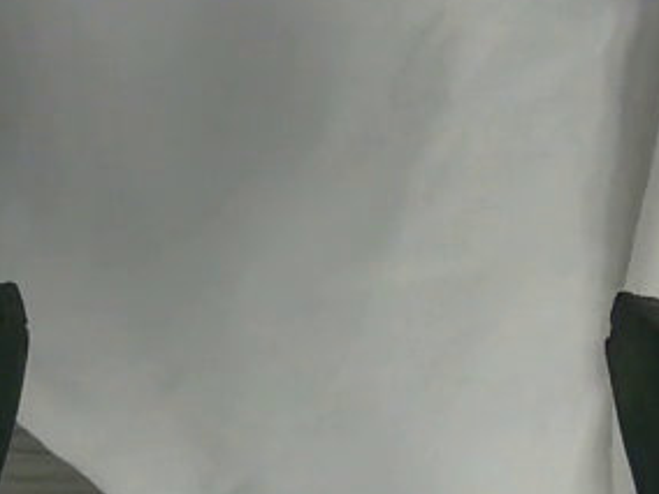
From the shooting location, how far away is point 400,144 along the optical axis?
0.198 meters

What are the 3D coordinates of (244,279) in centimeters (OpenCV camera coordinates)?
(-1.6, 0.6, 19.5)

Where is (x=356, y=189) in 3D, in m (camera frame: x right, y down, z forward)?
(0.005, -0.012, 0.198)

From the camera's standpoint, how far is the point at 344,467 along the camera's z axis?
223 millimetres

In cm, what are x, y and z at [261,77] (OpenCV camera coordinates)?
(-1.2, -3.1, 18.1)

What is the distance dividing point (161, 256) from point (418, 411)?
2.89 inches

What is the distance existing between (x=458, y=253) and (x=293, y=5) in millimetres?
66

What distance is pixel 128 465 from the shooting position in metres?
0.200

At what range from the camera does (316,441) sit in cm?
21.7

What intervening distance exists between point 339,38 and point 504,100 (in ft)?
0.126

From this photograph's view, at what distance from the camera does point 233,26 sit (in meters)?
0.176

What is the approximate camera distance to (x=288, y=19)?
0.179 metres

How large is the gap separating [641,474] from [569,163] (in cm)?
9.0

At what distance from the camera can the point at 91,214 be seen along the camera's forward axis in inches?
7.00

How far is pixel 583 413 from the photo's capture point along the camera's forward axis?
9.58 inches

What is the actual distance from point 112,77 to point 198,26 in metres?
0.017

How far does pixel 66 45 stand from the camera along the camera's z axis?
0.541 feet

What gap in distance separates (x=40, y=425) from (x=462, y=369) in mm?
92
